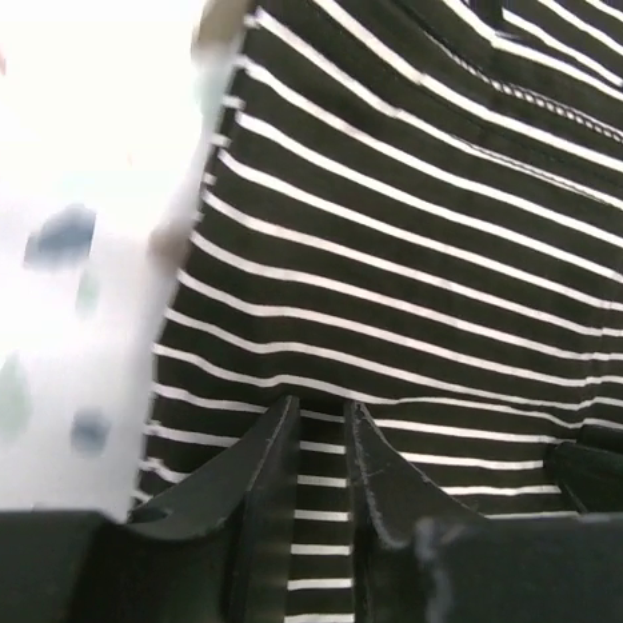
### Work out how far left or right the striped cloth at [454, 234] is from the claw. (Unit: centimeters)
right: 4

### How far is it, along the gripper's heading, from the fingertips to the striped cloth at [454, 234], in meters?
0.05

